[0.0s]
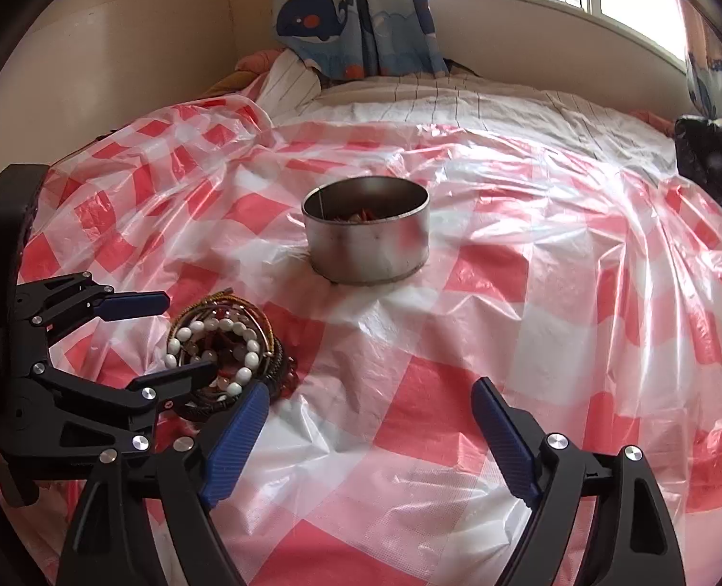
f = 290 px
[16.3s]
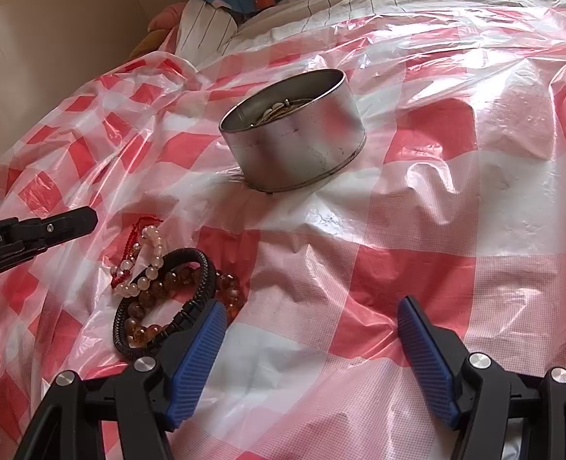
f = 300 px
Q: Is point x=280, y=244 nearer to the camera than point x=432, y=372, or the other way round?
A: point x=432, y=372
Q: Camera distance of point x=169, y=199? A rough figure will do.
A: 8 in
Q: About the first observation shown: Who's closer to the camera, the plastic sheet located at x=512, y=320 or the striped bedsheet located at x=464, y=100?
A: the plastic sheet
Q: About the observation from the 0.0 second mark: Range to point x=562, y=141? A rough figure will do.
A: 18 in
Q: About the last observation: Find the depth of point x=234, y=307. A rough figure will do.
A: 6 in
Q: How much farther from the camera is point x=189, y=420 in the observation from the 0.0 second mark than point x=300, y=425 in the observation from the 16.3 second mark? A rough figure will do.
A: 2 in
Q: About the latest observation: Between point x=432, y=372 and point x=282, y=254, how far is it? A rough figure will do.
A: 4 in
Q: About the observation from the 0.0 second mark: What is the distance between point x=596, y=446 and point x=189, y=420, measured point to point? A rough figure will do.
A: 8 in
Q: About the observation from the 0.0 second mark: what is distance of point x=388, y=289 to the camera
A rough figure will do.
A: 8 in
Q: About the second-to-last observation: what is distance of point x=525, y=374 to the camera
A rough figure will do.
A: 5 in
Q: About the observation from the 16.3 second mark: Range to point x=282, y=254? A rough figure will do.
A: 6 in
